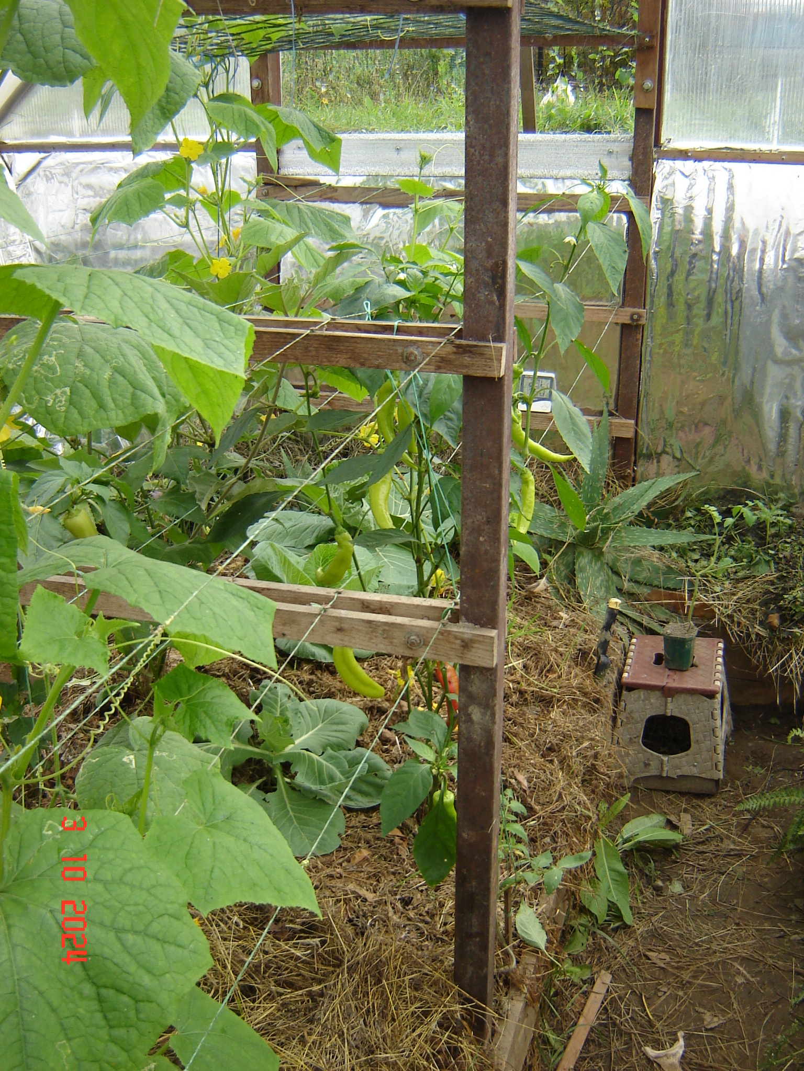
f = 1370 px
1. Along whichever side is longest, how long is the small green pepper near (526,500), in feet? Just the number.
0.3
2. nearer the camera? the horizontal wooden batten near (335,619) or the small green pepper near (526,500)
horizontal wooden batten
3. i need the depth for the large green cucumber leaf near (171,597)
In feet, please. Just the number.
3.8
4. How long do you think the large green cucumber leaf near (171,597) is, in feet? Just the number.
0.7
